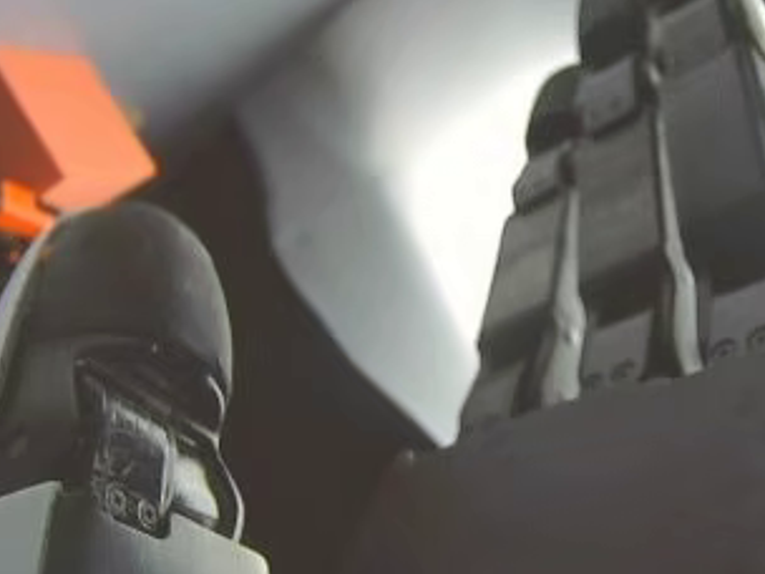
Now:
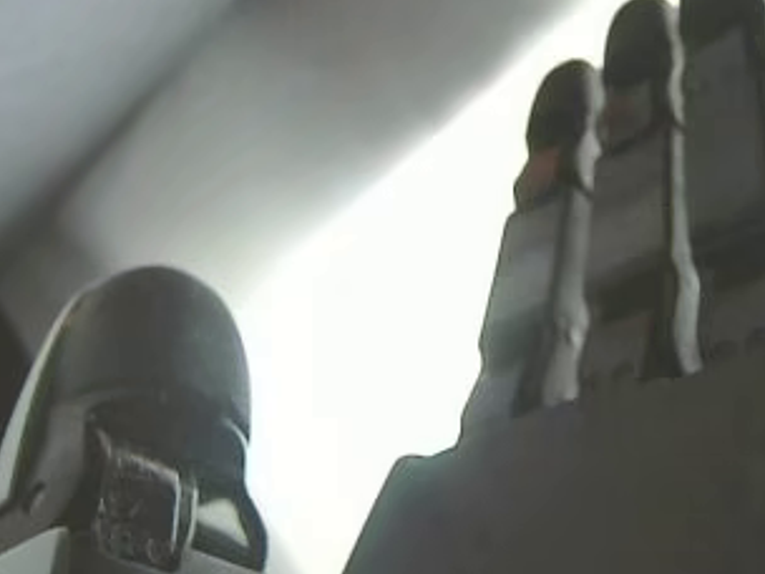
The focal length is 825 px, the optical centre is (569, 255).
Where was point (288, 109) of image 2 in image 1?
out of view
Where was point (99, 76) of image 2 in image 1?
out of view
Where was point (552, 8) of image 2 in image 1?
out of view
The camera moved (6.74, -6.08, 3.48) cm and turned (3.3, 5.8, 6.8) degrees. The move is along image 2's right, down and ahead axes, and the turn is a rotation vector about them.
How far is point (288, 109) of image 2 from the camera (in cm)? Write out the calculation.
Same point in image 1: out of view, so can't triangulate
Estimated depth: about 39.4 cm
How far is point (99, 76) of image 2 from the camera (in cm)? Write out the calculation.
Same point in image 1: out of view, so can't triangulate
Estimated depth: about 35.2 cm
